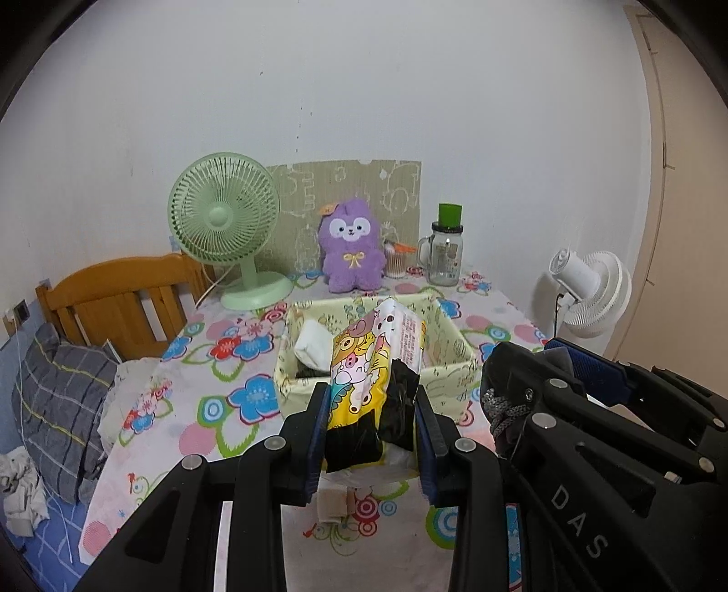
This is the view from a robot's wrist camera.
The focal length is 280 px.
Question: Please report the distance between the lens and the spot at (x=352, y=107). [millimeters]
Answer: Around 523 millimeters.

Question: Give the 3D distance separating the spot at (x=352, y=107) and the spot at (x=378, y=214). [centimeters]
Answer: Around 28 centimeters, point to point.

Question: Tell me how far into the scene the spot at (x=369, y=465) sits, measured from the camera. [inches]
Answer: I'd say 3 inches.

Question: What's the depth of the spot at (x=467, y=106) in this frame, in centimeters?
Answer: 53 centimeters or so.

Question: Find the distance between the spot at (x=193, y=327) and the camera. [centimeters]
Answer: It's 49 centimeters away.

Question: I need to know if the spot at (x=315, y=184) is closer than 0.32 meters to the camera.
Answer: no

